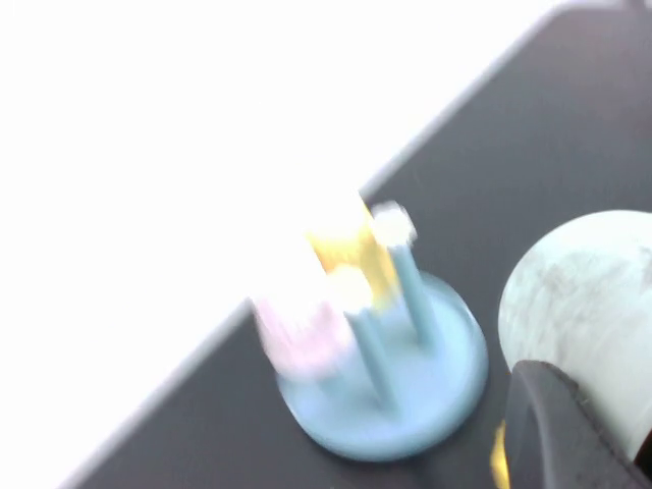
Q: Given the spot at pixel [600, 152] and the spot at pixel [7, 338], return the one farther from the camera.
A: The spot at pixel [600, 152]
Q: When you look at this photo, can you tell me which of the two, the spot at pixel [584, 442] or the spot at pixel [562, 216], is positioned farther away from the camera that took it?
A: The spot at pixel [562, 216]
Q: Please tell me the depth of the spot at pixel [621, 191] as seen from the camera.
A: 0.641 m
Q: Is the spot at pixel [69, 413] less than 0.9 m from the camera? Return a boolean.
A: True
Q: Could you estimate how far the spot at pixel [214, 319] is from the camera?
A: 0.713 m
